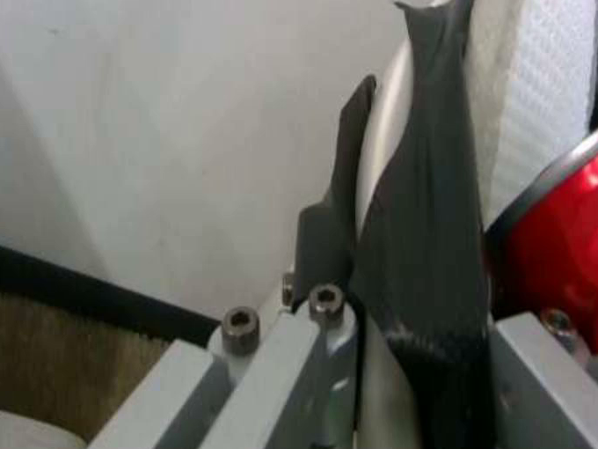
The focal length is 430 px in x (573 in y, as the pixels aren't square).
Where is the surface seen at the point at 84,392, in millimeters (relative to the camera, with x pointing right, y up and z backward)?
(-191, -112, -402)

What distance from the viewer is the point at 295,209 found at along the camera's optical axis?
0.29 m

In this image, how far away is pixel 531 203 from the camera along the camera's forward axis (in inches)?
4.12

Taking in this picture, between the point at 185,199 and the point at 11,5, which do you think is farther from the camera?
the point at 185,199

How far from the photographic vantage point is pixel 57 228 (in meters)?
0.34

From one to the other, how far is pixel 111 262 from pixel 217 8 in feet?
0.77

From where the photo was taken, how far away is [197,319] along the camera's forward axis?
1.361 ft

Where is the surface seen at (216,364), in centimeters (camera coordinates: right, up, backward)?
(-1.6, -2.0, -8.4)

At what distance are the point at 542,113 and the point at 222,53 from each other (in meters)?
0.15

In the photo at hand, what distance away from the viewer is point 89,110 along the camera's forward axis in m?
0.25

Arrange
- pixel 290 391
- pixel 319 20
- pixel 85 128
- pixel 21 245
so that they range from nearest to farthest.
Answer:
1. pixel 290 391
2. pixel 319 20
3. pixel 85 128
4. pixel 21 245

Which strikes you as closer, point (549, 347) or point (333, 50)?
point (549, 347)

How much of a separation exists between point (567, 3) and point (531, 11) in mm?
22

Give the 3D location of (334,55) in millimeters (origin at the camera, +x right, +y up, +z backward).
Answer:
(17, 60, -201)

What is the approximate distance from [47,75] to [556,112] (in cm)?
24.4

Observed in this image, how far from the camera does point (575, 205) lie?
0.10 m

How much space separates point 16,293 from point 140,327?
0.11 meters

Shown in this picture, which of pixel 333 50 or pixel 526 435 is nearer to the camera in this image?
pixel 526 435

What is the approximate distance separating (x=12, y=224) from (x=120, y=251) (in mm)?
81

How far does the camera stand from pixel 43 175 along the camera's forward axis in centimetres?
29.8

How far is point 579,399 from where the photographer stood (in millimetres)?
67

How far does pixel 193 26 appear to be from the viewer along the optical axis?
7.96 inches

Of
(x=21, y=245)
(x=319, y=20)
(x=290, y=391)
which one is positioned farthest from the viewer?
(x=21, y=245)
